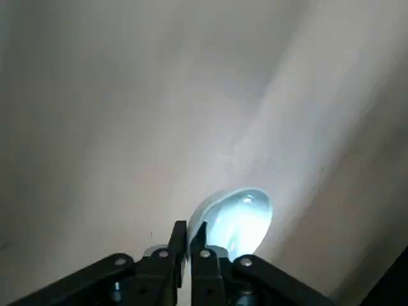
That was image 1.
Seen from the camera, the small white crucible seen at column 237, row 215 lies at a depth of 15 centimetres.
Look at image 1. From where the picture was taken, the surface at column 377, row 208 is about 74 centimetres away.
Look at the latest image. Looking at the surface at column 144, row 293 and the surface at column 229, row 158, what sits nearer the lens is the surface at column 144, row 293.
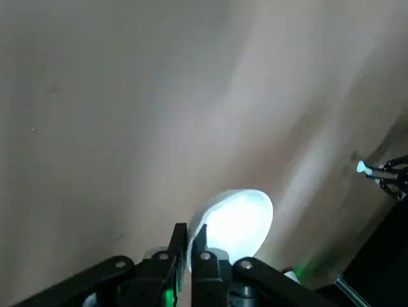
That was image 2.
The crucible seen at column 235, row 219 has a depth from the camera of 15 centimetres.
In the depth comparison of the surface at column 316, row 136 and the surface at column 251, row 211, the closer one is the surface at column 251, row 211.
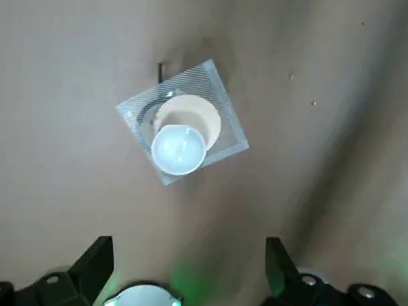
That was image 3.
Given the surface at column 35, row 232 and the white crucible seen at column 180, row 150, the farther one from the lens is the surface at column 35, row 232.
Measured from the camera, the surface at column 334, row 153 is 53 centimetres away.
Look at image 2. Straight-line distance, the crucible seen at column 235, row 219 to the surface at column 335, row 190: 74 centimetres.
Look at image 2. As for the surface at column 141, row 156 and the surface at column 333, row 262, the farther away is the surface at column 333, row 262.
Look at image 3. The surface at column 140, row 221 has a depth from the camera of 54 centimetres.
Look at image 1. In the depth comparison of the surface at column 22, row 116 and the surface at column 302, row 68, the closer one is the surface at column 22, row 116.
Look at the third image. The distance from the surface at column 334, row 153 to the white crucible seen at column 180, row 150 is 37 centimetres.
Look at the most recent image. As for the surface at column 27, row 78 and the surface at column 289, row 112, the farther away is the surface at column 289, row 112.
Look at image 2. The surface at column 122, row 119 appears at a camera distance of 34 centimetres.
